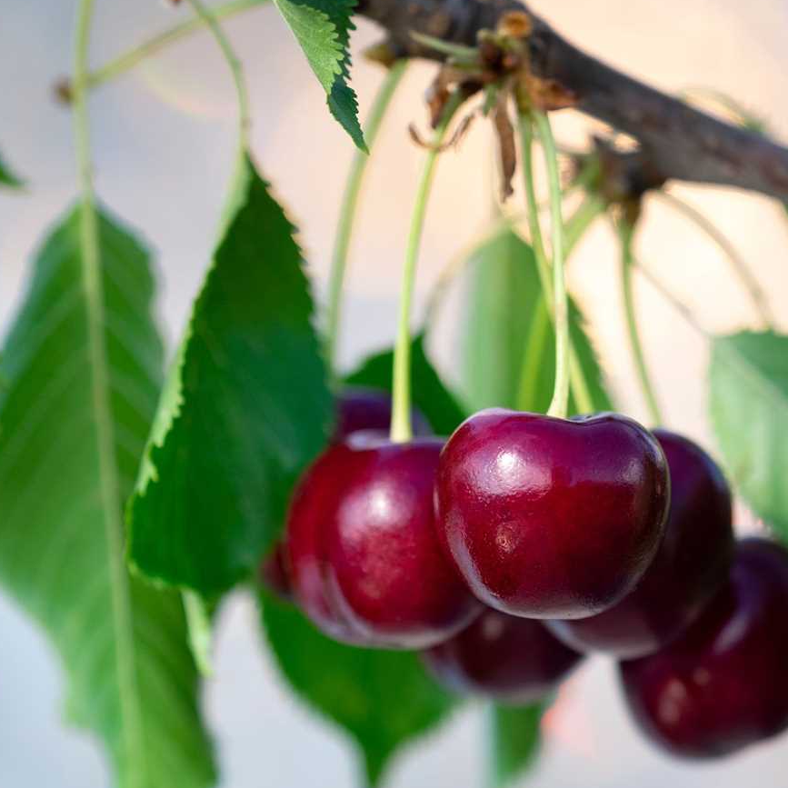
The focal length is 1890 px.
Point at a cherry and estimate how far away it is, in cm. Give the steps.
Location: (552, 508)
Edge pixels: (438, 503), (663, 516)
Size in the image = √((663 - 438)² + (516 - 503)²) = 225 px
Physical size ≈ 2.2 cm
Distance = focal length × physical size / size in the image = 1890 × 2.2 / 225 = 18.5 cm
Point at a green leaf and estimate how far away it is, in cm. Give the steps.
Location: (232, 411)
Edge pixels: (194, 588), (278, 205)
Size in the image = √((278 - 194)² + (588 - 205)²) = 392 px
Physical size ≈ 4.8 cm
Distance = focal length × physical size / size in the image = 1890 × 4.8 / 392 = 23.1 cm
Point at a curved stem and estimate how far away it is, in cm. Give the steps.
Location: (409, 280)
Edge pixels: (394, 440), (455, 94)
Size in the image = √((455 - 394)² + (440 - 94)²) = 351 px
Physical size ≈ 4.1 cm
Distance = focal length × physical size / size in the image = 1890 × 4.1 / 351 = 22.1 cm
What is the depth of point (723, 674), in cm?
24.3
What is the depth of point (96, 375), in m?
0.271
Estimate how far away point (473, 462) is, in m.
0.187
